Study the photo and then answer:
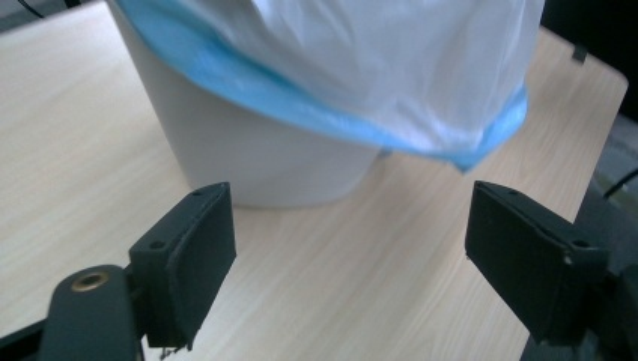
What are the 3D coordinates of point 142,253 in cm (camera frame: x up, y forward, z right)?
(-1.4, 6.3, -3.5)

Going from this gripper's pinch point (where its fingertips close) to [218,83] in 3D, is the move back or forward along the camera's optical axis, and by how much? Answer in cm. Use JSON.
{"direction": "forward", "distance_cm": 2.6}

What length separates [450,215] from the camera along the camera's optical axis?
1.111 feet

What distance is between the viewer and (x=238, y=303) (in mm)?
264

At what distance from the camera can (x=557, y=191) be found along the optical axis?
38.0 cm

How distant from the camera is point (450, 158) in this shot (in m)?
0.172

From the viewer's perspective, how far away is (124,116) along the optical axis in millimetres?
330

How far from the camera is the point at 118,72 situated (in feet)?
1.165

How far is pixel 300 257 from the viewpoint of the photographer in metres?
0.290

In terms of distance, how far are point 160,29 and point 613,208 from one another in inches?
23.07

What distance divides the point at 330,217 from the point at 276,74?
0.192 meters

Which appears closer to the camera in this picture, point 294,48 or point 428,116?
point 294,48

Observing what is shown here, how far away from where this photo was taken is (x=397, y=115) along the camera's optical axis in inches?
6.54

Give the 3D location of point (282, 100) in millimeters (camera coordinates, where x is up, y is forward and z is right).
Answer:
(36, 147, -17)

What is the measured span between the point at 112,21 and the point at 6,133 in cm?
17.8

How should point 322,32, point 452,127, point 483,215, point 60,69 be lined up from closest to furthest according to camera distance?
1. point 483,215
2. point 322,32
3. point 452,127
4. point 60,69

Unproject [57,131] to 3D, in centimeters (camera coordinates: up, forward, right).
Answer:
(4.7, 30.9, -24.9)

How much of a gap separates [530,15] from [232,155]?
0.193 meters

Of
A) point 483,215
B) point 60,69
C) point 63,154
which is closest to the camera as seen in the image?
point 483,215

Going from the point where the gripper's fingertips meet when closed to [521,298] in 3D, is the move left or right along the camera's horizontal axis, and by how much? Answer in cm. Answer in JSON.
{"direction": "right", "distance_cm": 3.8}

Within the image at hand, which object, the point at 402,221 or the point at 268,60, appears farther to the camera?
the point at 402,221

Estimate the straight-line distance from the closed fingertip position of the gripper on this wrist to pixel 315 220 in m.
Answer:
0.200

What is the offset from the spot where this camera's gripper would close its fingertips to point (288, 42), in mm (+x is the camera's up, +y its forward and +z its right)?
(61, 12, -22)

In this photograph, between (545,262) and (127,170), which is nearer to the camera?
(545,262)

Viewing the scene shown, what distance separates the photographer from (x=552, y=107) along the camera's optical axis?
1.490 ft

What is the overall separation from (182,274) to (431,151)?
13.9cm
